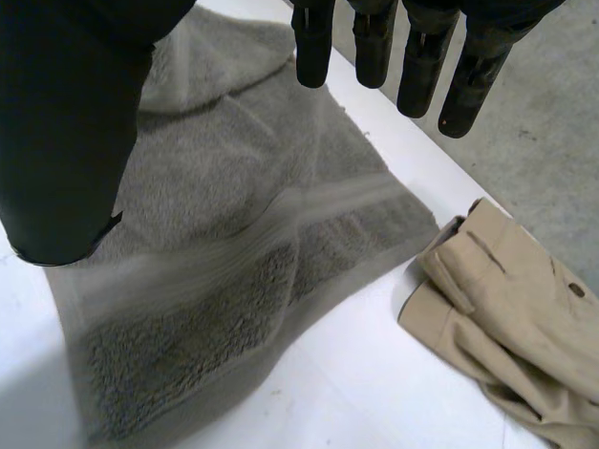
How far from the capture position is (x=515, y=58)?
56.8cm

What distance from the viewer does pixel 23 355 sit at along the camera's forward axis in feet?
0.530

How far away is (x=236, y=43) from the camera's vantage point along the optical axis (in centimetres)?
39.8

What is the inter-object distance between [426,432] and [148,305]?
0.199m

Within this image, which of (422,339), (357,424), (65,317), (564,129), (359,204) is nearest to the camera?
(65,317)

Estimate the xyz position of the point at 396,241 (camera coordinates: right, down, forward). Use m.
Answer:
(0.098, 0.017, 0.378)

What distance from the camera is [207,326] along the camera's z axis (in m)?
0.206

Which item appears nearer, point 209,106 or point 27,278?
point 27,278

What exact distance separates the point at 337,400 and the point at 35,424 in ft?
0.509

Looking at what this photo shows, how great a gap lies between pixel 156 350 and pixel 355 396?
12.8cm

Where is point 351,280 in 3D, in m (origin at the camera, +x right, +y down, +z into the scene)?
(0.042, 0.045, 0.305)

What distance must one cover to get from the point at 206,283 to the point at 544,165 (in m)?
0.605

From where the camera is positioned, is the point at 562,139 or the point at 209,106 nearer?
the point at 209,106

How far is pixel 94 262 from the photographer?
200mm

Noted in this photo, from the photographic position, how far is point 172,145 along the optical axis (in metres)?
0.277

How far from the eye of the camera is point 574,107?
557 mm

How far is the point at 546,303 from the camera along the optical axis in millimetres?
314

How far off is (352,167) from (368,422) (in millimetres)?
256

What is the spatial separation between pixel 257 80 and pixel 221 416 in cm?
32.3

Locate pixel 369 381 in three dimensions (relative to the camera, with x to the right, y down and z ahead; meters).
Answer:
(0.047, 0.105, 0.253)

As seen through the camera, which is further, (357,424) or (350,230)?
(350,230)

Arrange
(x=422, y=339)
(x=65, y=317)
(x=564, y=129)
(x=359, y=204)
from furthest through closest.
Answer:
1. (x=564, y=129)
2. (x=359, y=204)
3. (x=422, y=339)
4. (x=65, y=317)

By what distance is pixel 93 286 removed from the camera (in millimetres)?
193
